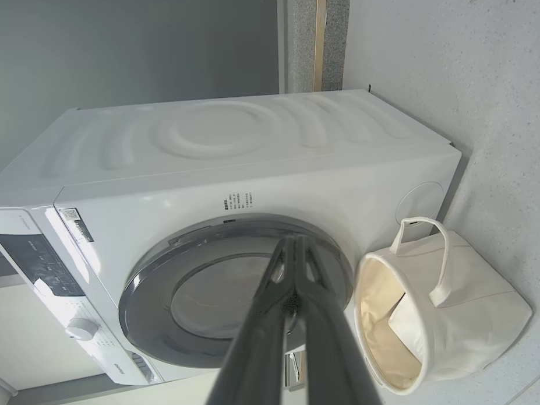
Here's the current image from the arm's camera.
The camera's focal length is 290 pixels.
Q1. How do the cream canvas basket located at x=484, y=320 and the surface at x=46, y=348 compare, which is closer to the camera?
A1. the cream canvas basket located at x=484, y=320

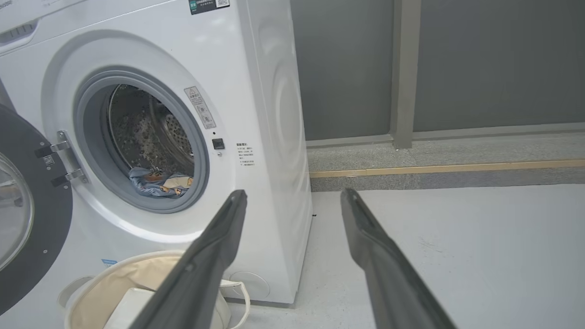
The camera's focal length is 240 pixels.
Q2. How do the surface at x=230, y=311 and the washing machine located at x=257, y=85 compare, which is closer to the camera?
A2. the washing machine located at x=257, y=85

